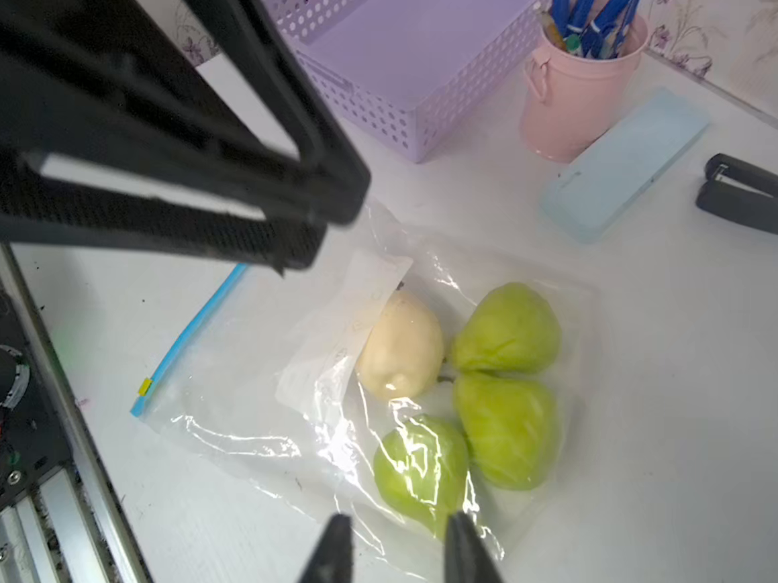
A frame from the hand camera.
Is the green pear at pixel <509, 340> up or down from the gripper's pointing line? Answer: Down
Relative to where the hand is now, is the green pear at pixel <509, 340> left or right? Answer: Right
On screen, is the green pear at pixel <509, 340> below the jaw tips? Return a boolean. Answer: False
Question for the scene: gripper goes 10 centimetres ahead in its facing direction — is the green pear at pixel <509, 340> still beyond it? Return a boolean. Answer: True
